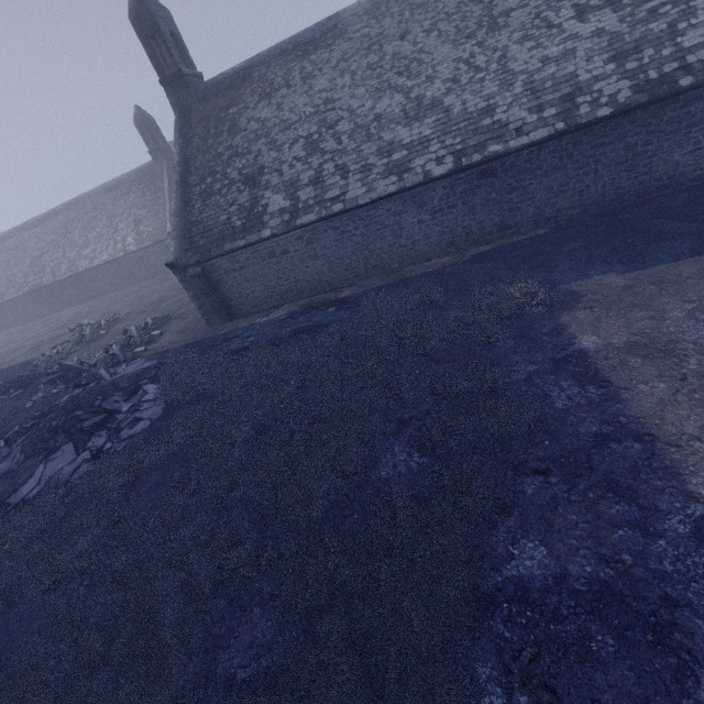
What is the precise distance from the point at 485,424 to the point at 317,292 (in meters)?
10.5

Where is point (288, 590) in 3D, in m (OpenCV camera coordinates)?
(-0.86, 3.25, 4.80)

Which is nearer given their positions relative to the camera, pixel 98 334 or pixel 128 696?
pixel 128 696

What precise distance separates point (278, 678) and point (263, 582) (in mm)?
1492

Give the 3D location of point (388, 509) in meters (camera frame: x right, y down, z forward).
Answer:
(0.58, 2.48, 5.53)

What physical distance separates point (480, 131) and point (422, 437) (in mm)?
10593

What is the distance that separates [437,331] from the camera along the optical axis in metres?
8.82

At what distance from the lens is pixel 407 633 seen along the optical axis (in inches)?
156

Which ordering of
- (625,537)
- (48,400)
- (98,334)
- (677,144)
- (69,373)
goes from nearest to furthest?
(625,537) → (677,144) → (48,400) → (69,373) → (98,334)

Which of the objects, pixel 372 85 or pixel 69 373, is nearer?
pixel 372 85

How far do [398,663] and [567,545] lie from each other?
2489 millimetres

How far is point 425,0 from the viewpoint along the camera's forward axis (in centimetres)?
1348

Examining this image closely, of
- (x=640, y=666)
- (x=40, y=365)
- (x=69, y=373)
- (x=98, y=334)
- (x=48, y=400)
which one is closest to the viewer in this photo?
(x=640, y=666)

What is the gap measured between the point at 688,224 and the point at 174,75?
20.3 metres

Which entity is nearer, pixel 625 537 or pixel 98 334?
pixel 625 537

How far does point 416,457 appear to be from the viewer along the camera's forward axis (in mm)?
6359

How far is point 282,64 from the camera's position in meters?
15.2

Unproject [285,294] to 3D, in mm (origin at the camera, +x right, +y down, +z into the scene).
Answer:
(-2871, -2492, 15188)

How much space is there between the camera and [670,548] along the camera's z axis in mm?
4078

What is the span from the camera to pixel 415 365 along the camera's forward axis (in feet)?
28.1

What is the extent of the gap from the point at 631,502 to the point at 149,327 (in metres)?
21.2

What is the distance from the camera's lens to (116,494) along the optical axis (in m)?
8.17

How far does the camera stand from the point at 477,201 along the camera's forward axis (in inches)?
482
